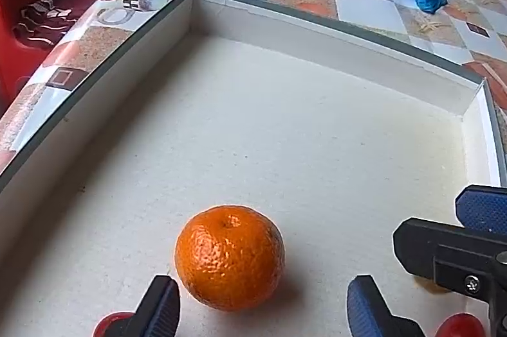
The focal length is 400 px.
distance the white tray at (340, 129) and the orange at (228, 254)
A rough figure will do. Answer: 12 centimetres
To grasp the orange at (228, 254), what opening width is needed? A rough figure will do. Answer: 4 centimetres
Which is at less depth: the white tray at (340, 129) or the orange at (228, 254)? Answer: The orange
